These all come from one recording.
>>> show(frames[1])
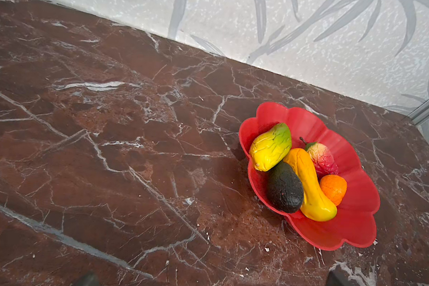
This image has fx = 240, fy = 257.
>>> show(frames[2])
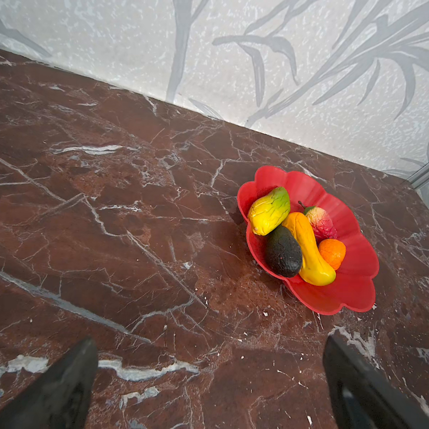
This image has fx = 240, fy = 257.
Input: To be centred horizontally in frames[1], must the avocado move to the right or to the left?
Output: left
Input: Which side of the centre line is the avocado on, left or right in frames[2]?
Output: right
